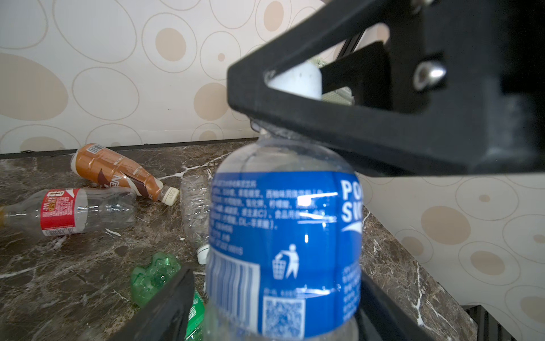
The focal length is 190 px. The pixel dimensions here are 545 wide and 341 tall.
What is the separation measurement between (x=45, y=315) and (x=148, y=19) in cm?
43.5

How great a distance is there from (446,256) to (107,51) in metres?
0.933

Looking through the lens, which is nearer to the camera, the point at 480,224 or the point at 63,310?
the point at 63,310

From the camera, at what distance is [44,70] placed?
0.316 metres

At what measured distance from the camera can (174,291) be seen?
77 millimetres

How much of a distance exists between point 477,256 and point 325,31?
0.727m

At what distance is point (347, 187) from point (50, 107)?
0.527 meters

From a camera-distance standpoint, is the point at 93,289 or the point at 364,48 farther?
the point at 93,289

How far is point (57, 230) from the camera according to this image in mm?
253

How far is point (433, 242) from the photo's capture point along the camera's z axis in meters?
0.565

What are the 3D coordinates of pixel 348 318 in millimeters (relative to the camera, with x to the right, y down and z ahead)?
(26, 46, 63)

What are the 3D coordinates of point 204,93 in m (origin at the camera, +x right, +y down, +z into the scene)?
(-0.172, -0.188, 0.497)

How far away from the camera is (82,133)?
400 millimetres

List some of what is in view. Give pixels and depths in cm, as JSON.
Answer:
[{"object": "blue-label bottle", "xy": [283, 236], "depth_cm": 5.7}]

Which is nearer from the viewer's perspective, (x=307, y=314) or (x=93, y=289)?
(x=307, y=314)

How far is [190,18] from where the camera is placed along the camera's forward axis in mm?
379

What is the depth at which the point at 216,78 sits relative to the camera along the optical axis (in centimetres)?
49.1

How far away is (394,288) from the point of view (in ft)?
1.437
